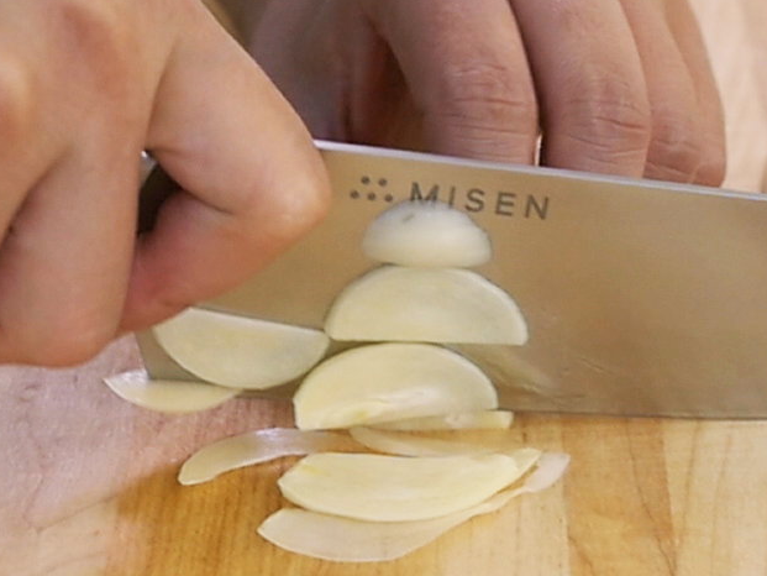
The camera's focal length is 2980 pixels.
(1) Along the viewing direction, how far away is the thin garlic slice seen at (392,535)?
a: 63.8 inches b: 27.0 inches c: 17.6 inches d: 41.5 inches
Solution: c
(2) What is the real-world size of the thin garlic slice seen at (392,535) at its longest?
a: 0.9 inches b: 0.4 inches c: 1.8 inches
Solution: c
